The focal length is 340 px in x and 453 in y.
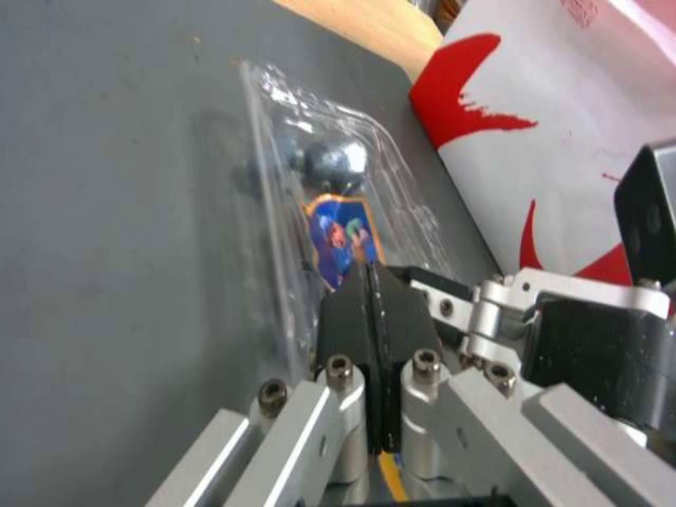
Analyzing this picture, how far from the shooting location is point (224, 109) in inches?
7.86

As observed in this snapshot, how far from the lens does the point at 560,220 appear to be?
0.27m

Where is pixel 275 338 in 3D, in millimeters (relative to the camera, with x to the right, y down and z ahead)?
(-28, 27, 150)

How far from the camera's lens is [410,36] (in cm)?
48.4

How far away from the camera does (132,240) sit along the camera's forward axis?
5.29 inches

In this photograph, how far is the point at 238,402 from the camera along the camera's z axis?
5.08 inches

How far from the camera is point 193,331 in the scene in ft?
0.43

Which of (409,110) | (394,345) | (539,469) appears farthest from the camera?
(409,110)

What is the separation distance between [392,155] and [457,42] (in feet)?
0.45

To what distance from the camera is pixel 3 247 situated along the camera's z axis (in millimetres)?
110

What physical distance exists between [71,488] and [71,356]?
3.0 cm

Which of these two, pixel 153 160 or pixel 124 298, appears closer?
pixel 124 298

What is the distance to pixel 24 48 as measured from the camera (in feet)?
0.48

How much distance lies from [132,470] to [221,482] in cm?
4.7

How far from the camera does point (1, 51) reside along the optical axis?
14.1cm

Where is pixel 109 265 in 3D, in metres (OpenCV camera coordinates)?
(-0.085, 0.002, 0.126)

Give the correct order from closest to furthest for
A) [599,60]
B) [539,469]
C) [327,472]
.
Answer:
[539,469] → [327,472] → [599,60]

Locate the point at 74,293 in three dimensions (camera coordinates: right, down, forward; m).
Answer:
(-0.090, 0.009, 0.115)

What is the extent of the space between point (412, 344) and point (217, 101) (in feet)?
0.52

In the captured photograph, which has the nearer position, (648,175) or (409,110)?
(648,175)

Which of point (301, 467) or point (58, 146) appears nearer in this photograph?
point (301, 467)

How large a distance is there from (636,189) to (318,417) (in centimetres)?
14.9

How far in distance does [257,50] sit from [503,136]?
217 millimetres
